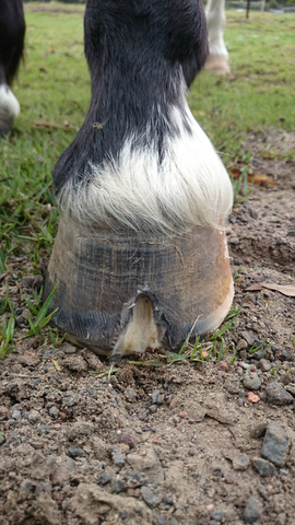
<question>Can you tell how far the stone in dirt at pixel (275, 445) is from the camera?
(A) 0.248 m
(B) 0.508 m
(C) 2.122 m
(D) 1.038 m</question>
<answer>B</answer>
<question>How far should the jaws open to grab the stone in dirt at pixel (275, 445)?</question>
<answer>0.017 m.</answer>
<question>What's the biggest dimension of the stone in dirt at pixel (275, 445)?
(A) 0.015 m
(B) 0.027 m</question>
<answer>B</answer>
